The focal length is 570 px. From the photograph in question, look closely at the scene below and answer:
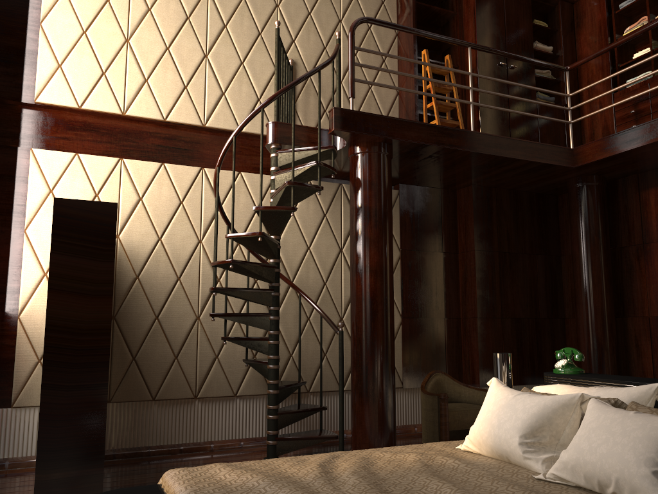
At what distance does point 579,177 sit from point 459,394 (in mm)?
2172

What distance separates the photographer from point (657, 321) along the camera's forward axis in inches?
183

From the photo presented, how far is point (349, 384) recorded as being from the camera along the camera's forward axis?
476 centimetres

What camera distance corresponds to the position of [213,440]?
426 cm

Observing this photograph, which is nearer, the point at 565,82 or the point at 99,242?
the point at 99,242

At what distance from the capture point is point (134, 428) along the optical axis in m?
4.05

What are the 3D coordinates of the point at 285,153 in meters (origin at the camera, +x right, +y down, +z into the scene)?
(-0.31, -0.67, 4.11)

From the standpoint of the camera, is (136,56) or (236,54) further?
(236,54)

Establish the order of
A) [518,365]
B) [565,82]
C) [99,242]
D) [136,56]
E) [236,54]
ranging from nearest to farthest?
1. [99,242]
2. [136,56]
3. [236,54]
4. [518,365]
5. [565,82]

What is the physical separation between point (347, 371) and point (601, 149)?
2.70 m

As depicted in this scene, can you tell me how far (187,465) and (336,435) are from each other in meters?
1.00

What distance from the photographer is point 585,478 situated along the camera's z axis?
5.80ft

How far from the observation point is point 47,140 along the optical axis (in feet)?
13.5

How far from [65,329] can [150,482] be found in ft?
3.69

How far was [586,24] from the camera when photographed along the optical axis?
5670 mm

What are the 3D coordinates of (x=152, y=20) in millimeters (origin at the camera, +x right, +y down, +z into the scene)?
(-1382, -1769, 4463)

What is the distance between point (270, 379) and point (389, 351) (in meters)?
0.83

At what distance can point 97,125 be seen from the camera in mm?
4285

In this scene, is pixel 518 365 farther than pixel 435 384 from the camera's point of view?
Yes

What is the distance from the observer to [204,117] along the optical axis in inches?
179

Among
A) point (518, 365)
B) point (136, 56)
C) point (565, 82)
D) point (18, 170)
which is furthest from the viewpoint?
point (565, 82)

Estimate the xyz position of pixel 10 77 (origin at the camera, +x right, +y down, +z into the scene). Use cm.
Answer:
(-224, -119, 402)

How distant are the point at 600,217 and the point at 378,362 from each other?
8.19ft
